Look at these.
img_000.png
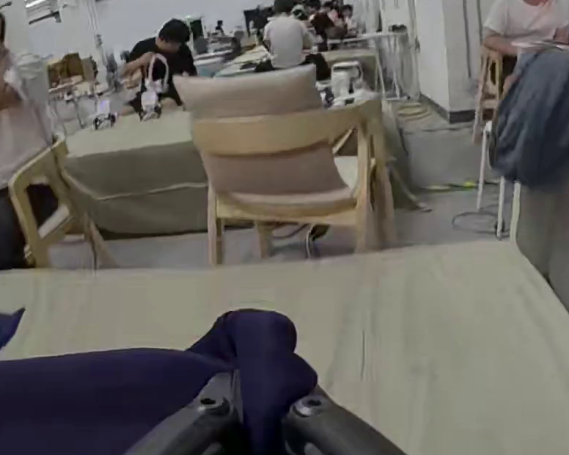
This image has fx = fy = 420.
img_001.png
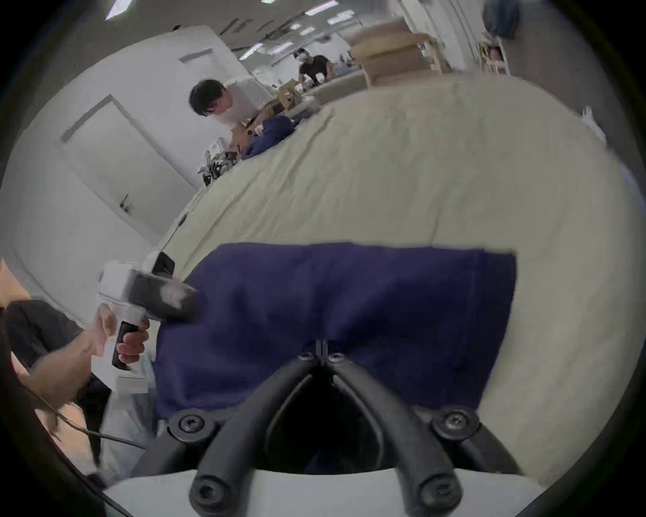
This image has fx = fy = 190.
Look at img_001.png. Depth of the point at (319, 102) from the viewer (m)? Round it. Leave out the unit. 0.7
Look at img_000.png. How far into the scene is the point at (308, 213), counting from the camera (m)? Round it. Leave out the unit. 1.2
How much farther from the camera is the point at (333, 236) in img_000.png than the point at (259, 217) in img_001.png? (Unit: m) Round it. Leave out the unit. 1.5
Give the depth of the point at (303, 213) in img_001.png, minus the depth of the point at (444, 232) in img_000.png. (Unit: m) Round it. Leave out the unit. -1.5
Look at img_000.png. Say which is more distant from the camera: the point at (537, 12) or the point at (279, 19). point at (279, 19)
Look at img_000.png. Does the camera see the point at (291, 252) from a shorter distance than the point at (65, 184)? No
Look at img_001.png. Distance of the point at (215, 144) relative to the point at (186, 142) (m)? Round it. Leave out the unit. 1.6
